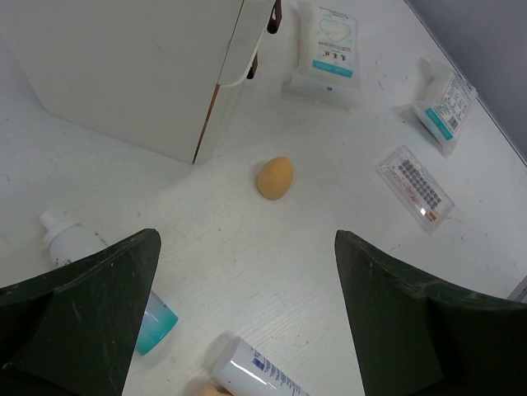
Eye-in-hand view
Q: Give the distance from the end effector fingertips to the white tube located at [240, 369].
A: roughly 19.7 cm
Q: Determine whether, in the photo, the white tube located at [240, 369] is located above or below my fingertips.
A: below
